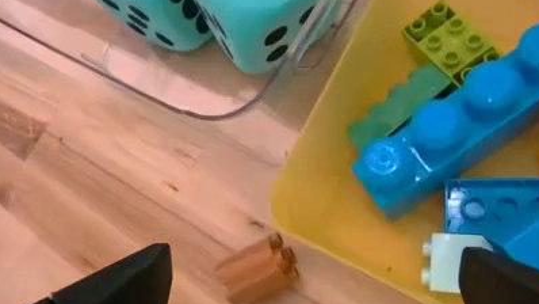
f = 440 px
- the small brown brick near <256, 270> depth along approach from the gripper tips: 5.3 inches.
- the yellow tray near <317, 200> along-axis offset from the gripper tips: 6.2 inches.
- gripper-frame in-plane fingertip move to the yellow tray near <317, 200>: 0.6 inches to the right / 1.8 inches down.
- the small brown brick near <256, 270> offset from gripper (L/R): 0.9 inches to the left.
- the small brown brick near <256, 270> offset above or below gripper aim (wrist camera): 3.2 inches down.
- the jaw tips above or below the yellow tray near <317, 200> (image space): Below.
